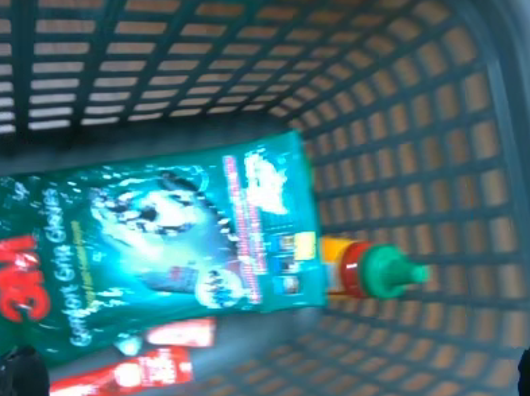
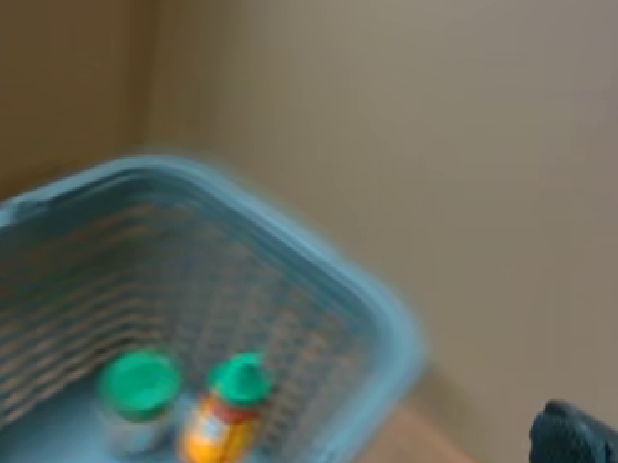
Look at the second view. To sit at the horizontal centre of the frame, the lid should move right.
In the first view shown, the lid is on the right.
